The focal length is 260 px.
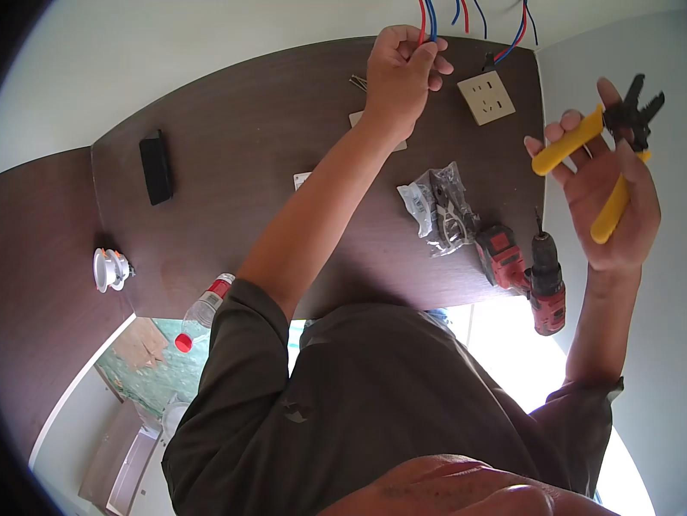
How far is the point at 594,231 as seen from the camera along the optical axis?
13.3cm

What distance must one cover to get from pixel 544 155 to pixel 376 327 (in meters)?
0.331

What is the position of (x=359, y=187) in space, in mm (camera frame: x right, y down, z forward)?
(16, -73, 269)

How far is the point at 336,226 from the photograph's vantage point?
28.8 cm

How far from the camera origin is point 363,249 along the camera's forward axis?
533 mm

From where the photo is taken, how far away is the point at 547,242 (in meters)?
0.250

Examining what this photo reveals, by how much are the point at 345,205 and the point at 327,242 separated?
0.155ft

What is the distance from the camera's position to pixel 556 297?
0.870 ft

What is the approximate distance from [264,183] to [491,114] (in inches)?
16.89

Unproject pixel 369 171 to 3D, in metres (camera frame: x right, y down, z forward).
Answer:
(0.026, -0.089, 0.261)

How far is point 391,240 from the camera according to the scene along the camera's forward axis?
0.510 metres

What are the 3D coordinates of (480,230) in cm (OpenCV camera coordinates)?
(27.7, -5.5, 48.0)

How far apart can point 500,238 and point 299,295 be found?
382mm

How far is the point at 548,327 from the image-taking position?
0.938 feet

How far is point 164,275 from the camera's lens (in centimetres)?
60.0

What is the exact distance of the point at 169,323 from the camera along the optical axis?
1.687m
